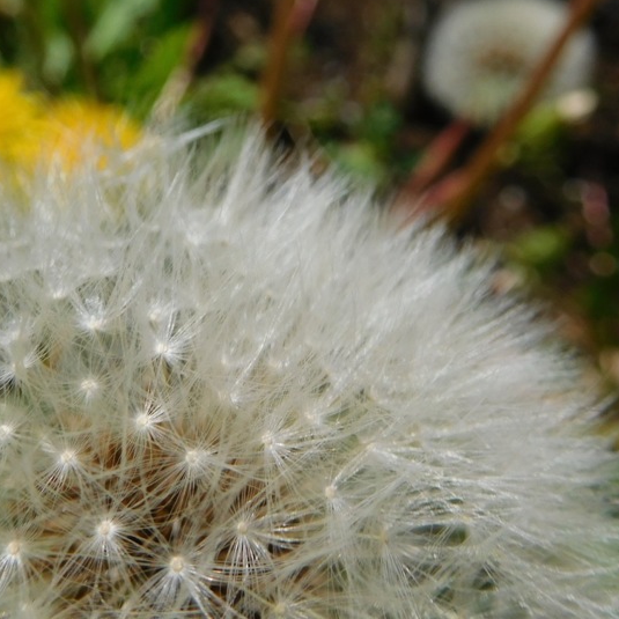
spatial distance the brown stem at pixel x=544, y=67 to pixel x=281, y=458	10.0 cm
farther from viewpoint the dandelion seed at pixel x=501, y=52 vs the brown stem at pixel x=544, y=67	the dandelion seed
farther one between pixel x=591, y=181 and pixel x=45, y=337	pixel x=591, y=181
lens-to-pixel x=374, y=367 distance	17.2 cm
distance camera to pixel x=281, y=458	16.9 cm
Euclidean distance pixel x=374, y=367 to the dandelion seed at pixel x=501, y=52	15.7 cm
